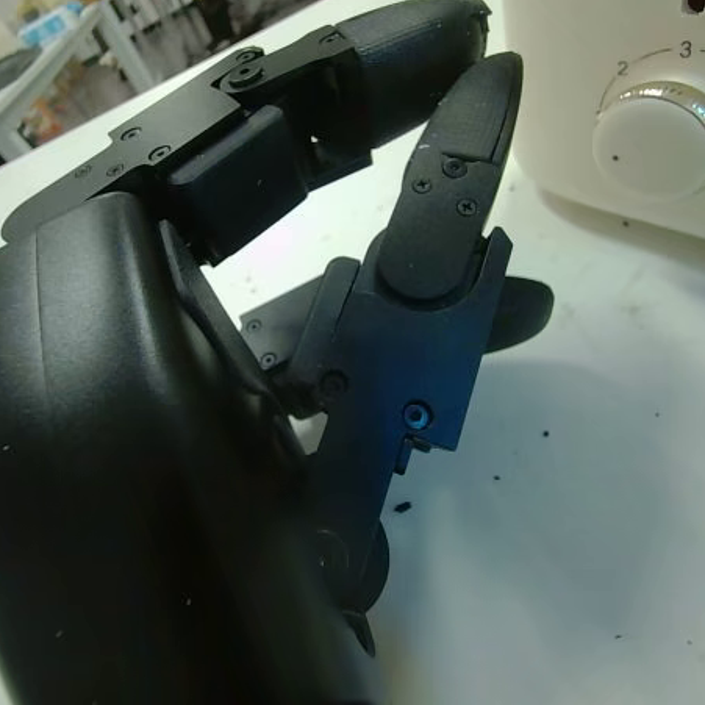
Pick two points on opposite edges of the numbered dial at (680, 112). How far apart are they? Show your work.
Real span ≈ 3.3 cm
Edge pixels: (673, 47), (690, 196)
Span in the image = √((690 - 673)² + (196 - 47)²) = 150 px
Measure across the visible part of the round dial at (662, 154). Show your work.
Real span ≈ 2.6 cm
Edge pixels: (662, 82), (662, 199)
Span in the image = 199 - 82 = 117 px
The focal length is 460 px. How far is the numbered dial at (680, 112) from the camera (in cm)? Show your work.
Depth = focal length · real span / span in the image = 460 · 3.3 / 150 = 10.1 cm
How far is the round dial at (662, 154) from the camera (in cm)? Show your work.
Depth = focal length · real span / span in the image = 460 · 2.6 / 117 = 10.2 cm
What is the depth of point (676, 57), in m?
0.100
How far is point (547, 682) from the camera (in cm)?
8.7
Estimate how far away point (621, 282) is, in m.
0.138
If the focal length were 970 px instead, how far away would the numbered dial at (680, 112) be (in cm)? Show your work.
Depth = focal length · real span / span in the image = 970 · 3.3 / 150 = 21.3 cm
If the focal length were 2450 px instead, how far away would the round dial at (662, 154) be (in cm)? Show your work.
Depth = focal length · real span / span in the image = 2450 · 2.6 / 117 = 54.4 cm
